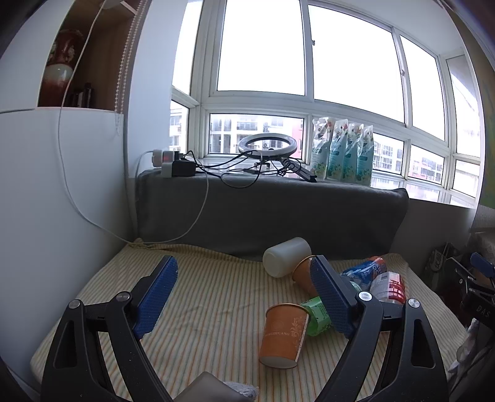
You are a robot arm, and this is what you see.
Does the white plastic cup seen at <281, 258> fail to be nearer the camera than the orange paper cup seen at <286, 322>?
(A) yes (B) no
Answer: A
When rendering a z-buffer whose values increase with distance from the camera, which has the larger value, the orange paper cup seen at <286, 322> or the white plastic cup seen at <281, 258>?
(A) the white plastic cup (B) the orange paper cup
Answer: A
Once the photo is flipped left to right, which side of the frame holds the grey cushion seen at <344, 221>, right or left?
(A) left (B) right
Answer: A
